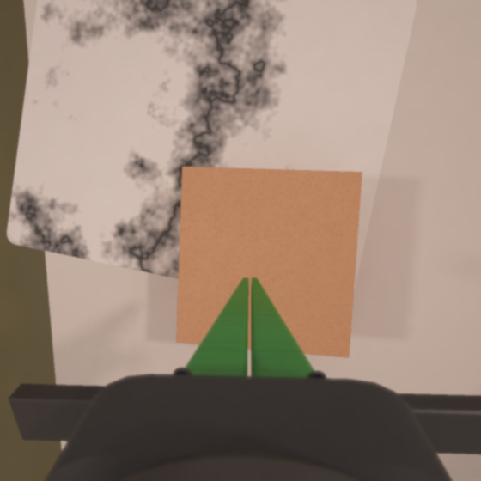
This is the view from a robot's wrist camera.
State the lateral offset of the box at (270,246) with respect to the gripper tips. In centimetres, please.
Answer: About 1.6 centimetres to the right.
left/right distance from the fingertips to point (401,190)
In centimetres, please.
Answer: 14.0 centimetres to the right, approximately.
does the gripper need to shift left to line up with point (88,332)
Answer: Yes.
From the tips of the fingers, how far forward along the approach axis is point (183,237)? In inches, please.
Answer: 3.6 inches more.
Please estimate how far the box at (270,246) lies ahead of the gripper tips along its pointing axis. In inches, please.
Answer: 3.3 inches ahead.
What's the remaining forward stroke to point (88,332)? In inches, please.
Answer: Approx. 4.8 inches.
